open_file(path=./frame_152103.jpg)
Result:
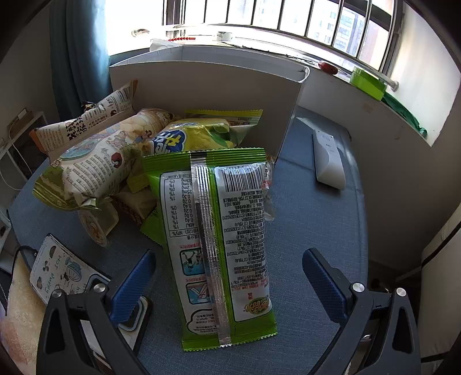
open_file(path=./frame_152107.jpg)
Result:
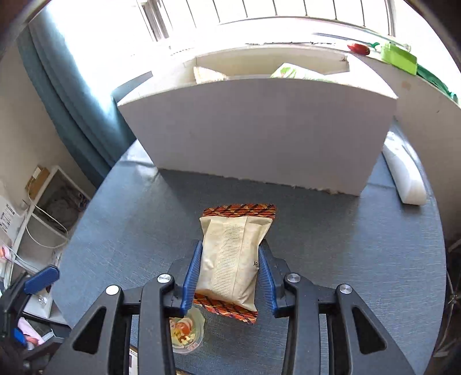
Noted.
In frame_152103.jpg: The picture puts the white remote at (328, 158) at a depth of 21.8 centimetres.
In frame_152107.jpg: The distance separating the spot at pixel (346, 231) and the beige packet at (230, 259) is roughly 12.3 centimetres.
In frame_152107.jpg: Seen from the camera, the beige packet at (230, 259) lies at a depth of 10.0 centimetres.
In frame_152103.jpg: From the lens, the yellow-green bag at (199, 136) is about 12.8 centimetres away.
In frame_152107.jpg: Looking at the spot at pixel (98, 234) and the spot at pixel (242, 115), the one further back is the spot at pixel (98, 234).
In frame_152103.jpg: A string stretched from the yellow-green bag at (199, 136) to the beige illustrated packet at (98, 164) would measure 8.1 centimetres.
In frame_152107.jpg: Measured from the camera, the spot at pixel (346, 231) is 14.3 centimetres away.
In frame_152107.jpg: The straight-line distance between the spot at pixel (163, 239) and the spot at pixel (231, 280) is 11.8 centimetres.
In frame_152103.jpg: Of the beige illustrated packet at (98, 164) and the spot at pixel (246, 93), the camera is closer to the beige illustrated packet at (98, 164).
